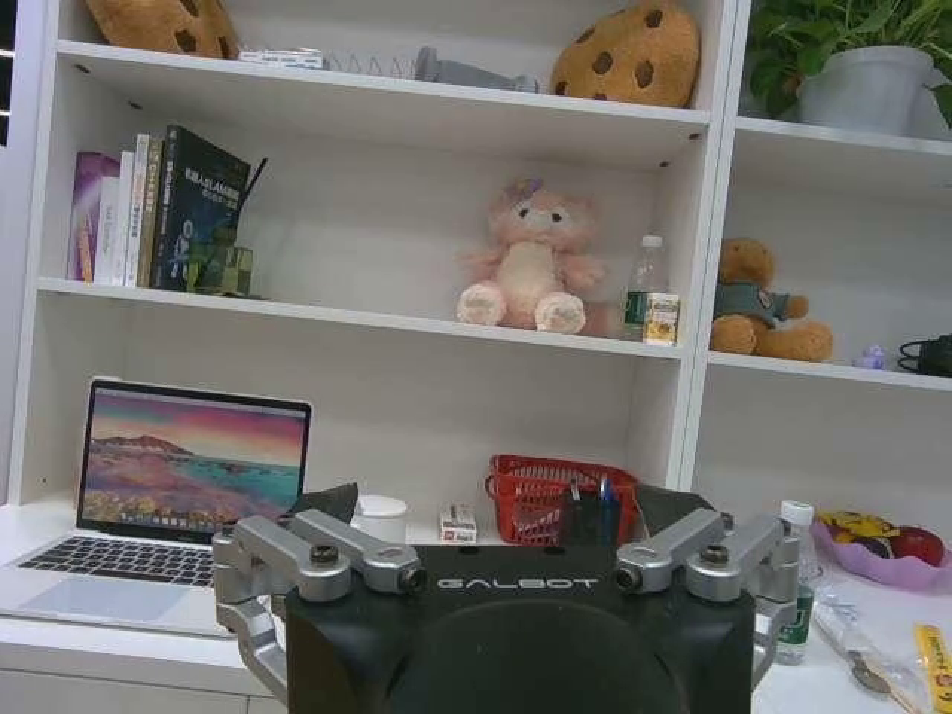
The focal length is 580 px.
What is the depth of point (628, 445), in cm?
107.3
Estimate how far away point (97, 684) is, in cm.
53.4
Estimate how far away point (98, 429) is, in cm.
77.5
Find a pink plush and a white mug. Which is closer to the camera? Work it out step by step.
Pink plush: pixel (527, 278), depth ≈ 95.1 cm
White mug: pixel (378, 513), depth ≈ 72.4 cm
Depths: 72.4 < 95.1
Closer: white mug
